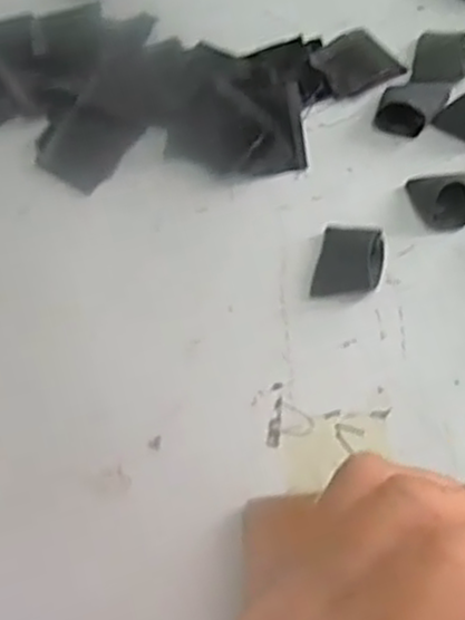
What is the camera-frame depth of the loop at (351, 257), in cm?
47.5
